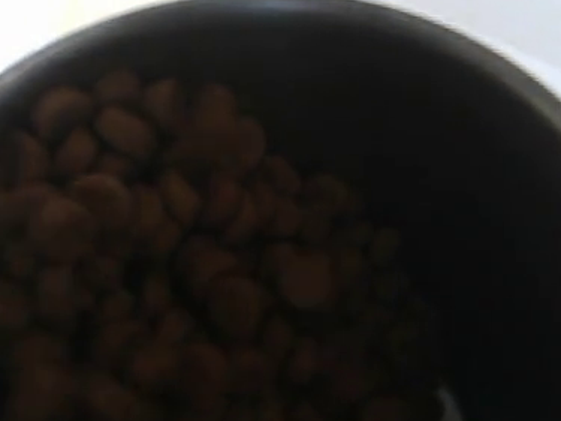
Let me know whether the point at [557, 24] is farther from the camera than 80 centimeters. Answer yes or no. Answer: No
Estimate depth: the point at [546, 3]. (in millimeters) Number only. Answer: 559
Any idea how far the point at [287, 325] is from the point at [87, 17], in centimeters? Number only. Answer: 47.0
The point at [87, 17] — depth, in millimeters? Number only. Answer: 521
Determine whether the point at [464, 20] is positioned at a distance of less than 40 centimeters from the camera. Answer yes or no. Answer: No
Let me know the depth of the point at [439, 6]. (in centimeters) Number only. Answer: 57.8
